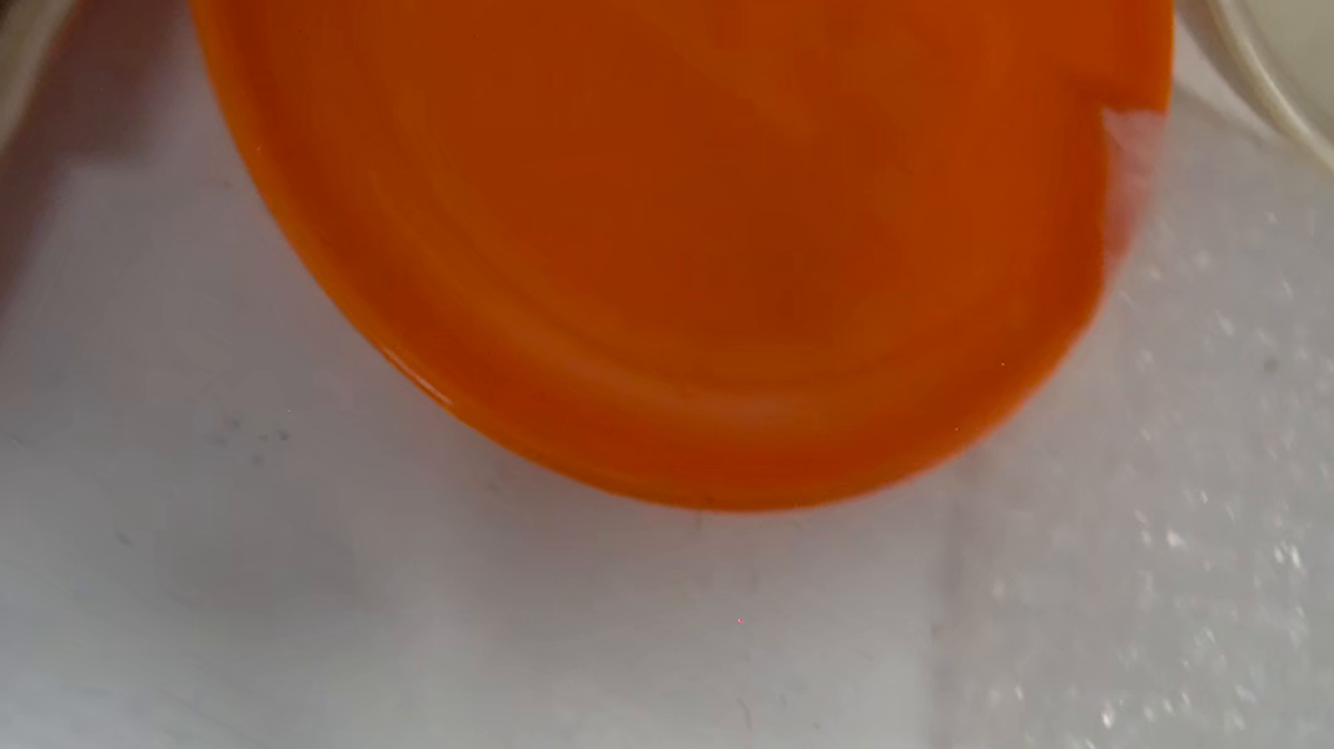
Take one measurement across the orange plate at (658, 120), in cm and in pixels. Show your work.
Real size ≈ 14.4 cm
Opposite edges: (218, 101), (1166, 101)
Size in the image = 1166 - 218 = 948 px
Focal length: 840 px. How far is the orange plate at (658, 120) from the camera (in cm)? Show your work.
Depth = focal length * real size / size in the image = 840 * 14.4 / 948 = 12.8 cm
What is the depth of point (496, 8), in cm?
12.8
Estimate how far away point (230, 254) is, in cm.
12.2
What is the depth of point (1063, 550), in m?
0.166
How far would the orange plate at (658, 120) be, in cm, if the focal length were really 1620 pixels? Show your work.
Depth = focal length * real size / size in the image = 1620 * 14.4 / 948 = 24.6 cm
